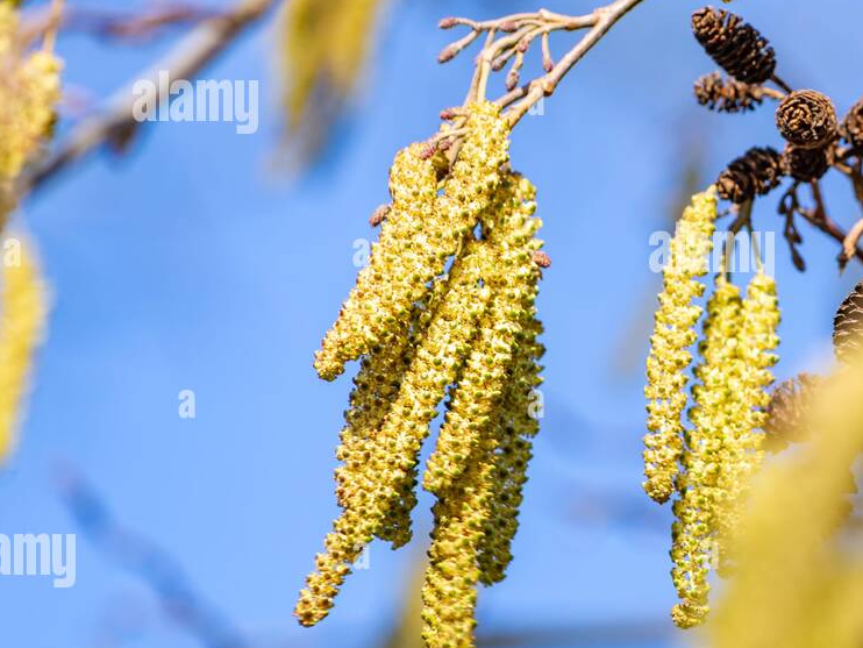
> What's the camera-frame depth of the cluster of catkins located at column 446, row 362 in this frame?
~34.6 cm
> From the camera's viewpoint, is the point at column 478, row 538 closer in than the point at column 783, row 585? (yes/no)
no
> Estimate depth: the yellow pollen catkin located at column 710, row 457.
~34.6 cm
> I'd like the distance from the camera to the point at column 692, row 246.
~36.9 cm
